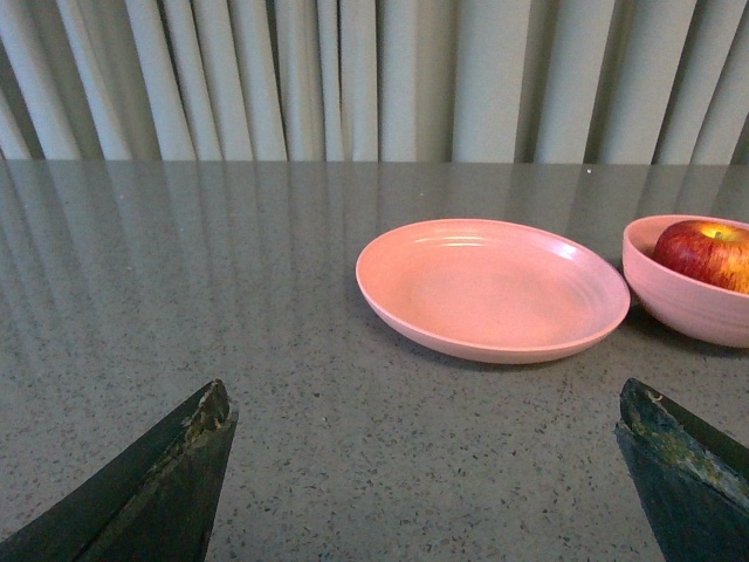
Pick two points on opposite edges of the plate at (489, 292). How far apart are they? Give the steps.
True size ~ 18.1 cm
Edges: (356, 272), (626, 310)
Size in the image = sqrt((626 - 356)**2 + (310 - 272)**2) = 273 px
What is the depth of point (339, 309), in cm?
34.9
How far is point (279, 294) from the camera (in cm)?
36.8
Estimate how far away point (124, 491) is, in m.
0.07
